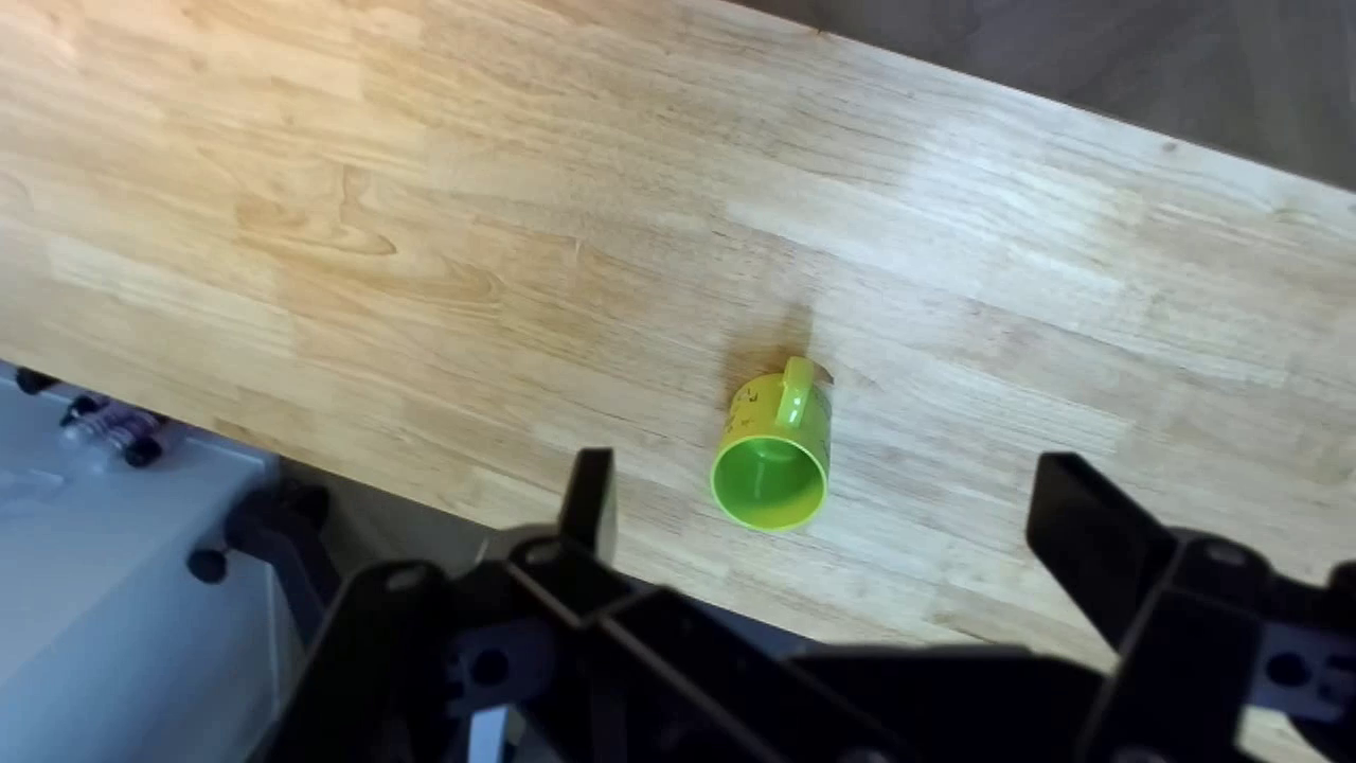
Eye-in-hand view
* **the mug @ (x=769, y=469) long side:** 12.0cm.
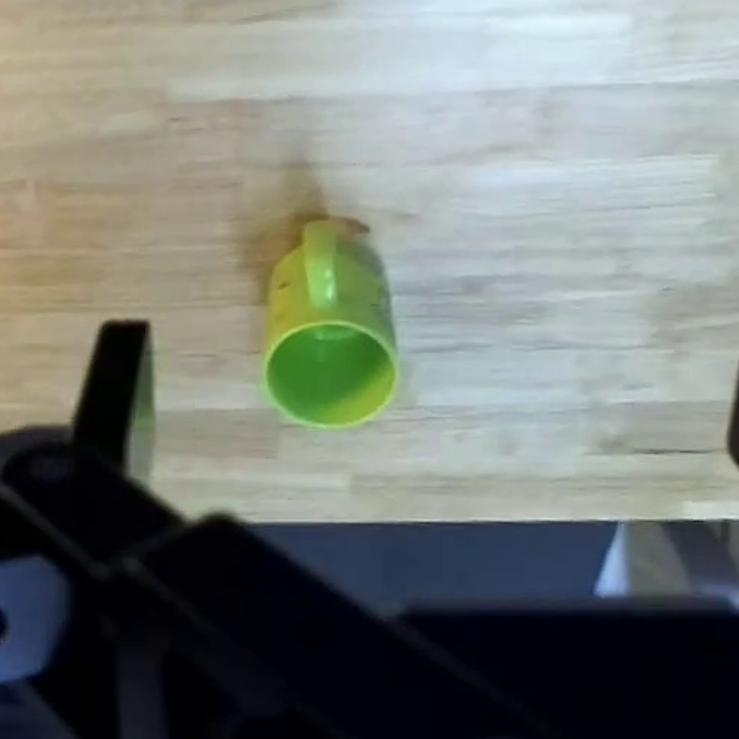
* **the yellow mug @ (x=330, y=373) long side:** 13.3cm.
